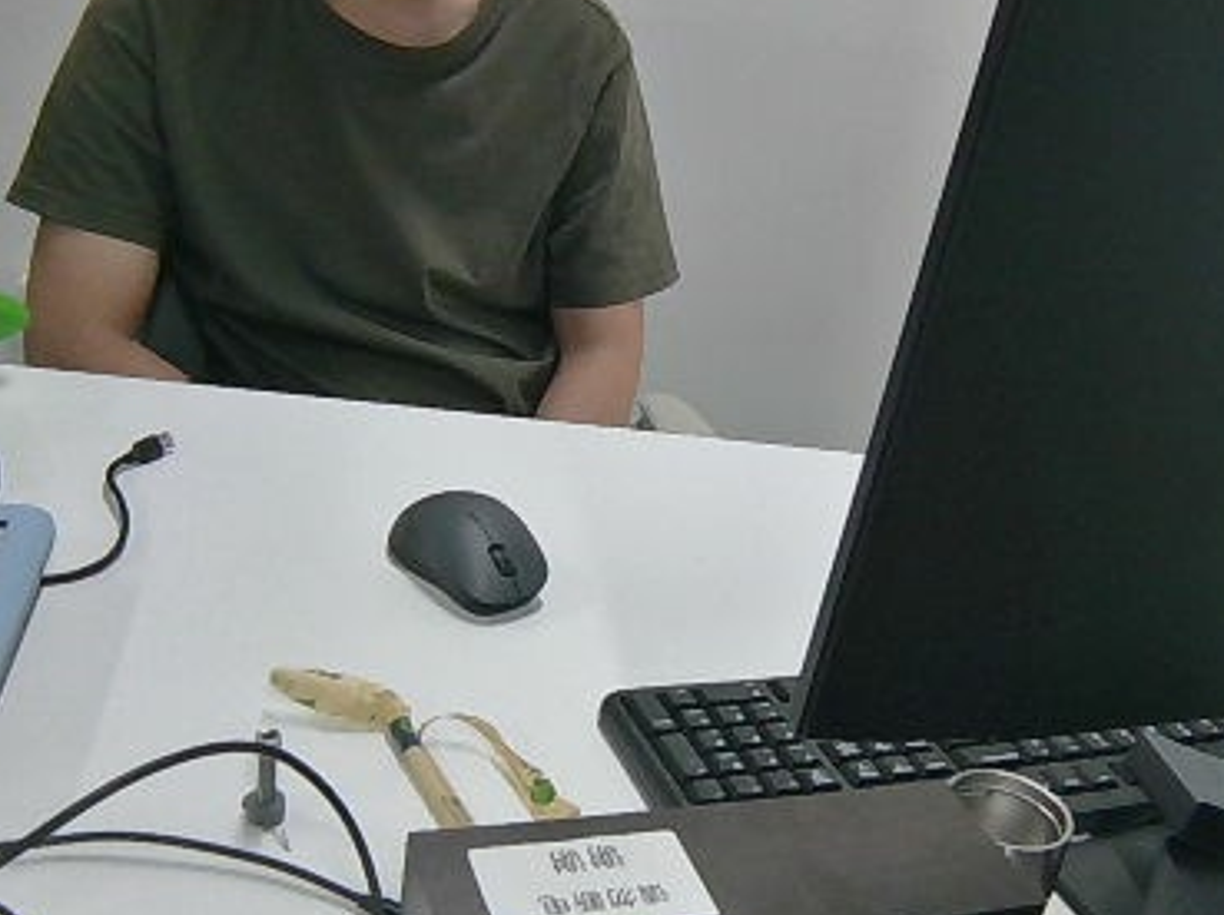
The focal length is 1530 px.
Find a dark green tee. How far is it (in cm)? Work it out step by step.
Position in the image: (366, 213)
Edge pixels: (36, 121), (658, 198)
Size in the image = √((658 - 36)² + (198 - 121)²) = 627 px
Real size ≈ 49.5 cm
Depth = focal length · real size / size in the image = 1530 · 49.5 / 627 = 120.8 cm
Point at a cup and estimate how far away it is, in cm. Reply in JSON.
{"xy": [1016, 810], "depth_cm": 68.2}
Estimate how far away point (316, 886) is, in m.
0.615
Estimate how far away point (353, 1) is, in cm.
119.4
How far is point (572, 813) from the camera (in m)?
0.683
